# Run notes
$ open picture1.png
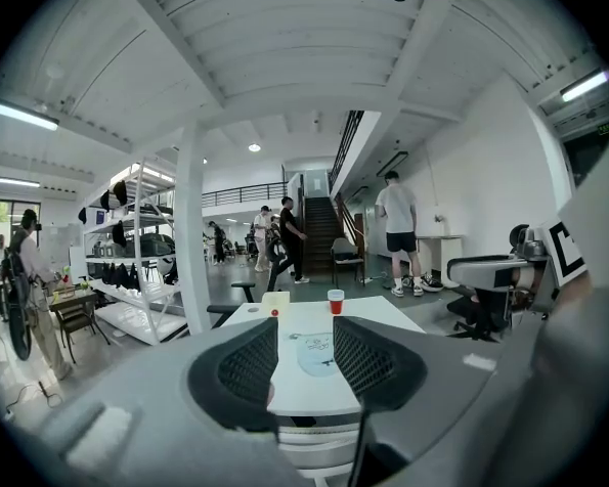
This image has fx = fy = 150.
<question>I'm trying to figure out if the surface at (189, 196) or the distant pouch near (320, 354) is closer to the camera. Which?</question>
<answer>The distant pouch near (320, 354).</answer>
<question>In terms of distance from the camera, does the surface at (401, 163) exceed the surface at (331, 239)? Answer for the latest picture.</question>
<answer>No.</answer>
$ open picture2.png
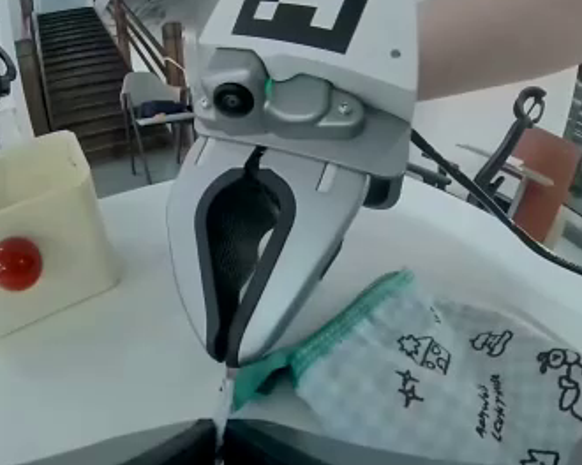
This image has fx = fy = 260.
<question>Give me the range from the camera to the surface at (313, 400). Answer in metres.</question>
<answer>Around 0.11 meters.</answer>
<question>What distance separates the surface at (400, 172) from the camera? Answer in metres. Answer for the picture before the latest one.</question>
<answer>Around 3.17 meters.</answer>
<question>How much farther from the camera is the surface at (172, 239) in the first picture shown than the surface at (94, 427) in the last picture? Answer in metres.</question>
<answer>1.34 meters.</answer>
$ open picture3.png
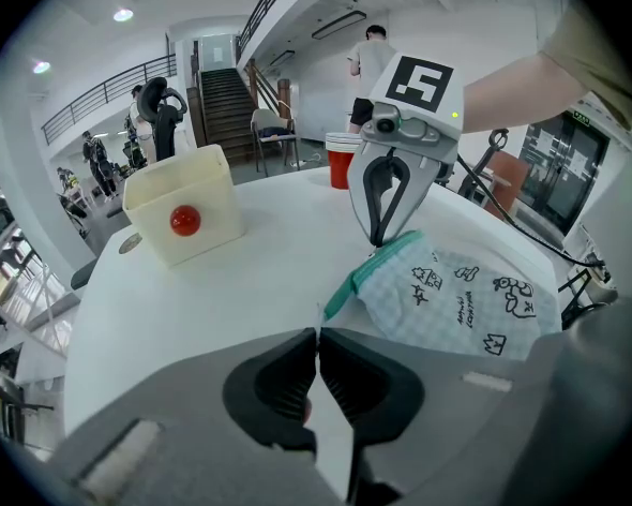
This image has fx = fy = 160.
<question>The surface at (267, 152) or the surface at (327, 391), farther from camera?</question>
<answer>The surface at (267, 152).</answer>
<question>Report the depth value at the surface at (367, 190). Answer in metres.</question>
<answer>Around 0.16 meters.</answer>
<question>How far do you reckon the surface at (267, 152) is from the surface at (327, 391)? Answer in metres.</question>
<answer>Around 3.19 meters.</answer>
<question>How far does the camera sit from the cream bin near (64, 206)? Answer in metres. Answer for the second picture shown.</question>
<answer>Around 0.12 meters.</answer>
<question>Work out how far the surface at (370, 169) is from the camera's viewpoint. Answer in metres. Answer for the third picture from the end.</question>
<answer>Around 3.67 meters.</answer>
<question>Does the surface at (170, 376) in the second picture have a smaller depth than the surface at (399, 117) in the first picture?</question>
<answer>Yes.</answer>
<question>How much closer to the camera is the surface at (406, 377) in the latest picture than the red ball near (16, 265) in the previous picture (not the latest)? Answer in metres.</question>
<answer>0.04 meters.</answer>
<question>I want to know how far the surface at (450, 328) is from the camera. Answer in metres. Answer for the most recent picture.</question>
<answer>Around 0.09 meters.</answer>
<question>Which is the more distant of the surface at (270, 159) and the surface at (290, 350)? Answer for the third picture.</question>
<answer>The surface at (270, 159).</answer>
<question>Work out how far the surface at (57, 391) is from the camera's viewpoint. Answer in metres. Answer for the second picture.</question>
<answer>Around 0.09 meters.</answer>
